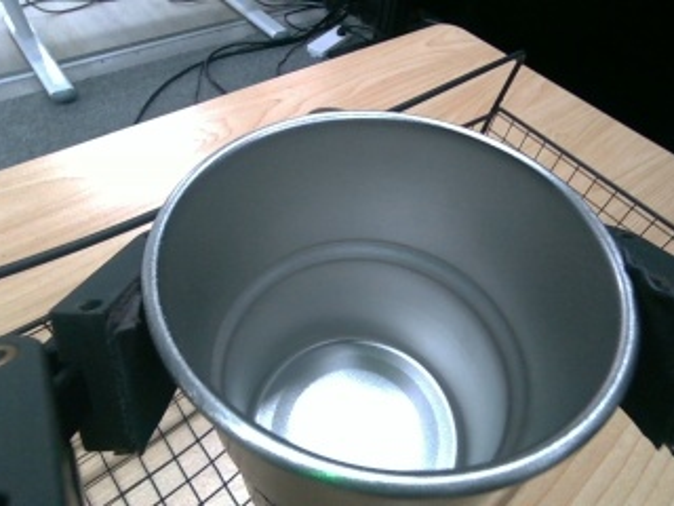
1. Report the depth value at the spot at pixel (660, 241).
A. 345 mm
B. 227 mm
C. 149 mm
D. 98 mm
A. 345 mm
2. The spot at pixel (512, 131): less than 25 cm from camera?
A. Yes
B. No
B. No
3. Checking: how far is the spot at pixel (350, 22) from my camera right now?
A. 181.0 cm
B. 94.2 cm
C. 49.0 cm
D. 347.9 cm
A. 181.0 cm
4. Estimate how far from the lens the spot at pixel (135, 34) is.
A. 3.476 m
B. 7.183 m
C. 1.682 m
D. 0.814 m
C. 1.682 m
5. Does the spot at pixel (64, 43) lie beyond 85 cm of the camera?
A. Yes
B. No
A. Yes
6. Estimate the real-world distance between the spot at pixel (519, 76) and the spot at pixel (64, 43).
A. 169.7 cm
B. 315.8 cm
A. 169.7 cm
